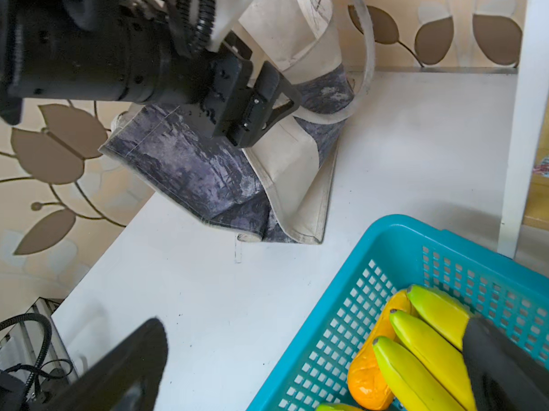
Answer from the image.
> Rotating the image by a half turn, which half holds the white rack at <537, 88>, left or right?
left
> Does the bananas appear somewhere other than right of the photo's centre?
no
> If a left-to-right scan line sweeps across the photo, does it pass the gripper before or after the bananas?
before
